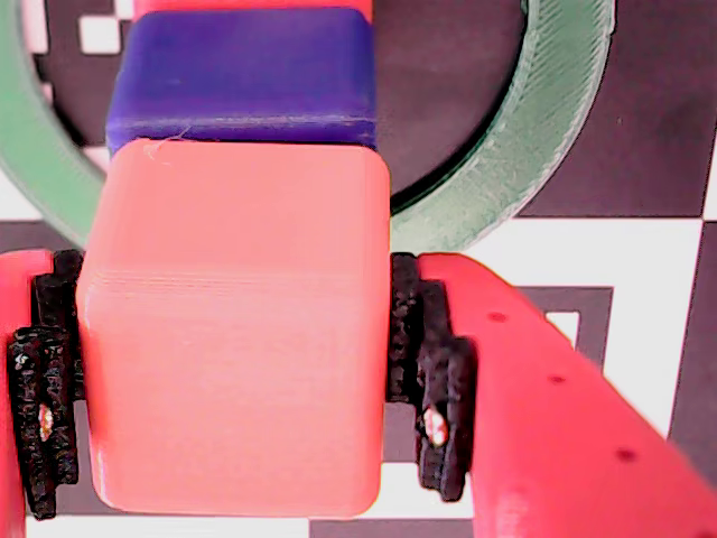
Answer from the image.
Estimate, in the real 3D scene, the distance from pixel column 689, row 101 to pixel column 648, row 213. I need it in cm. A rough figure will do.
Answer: 2 centimetres
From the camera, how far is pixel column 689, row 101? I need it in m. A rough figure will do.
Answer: 0.12 metres
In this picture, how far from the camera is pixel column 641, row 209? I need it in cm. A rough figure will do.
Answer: 13 centimetres
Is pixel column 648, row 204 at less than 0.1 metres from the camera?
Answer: no
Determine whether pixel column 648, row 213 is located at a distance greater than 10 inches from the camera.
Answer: no
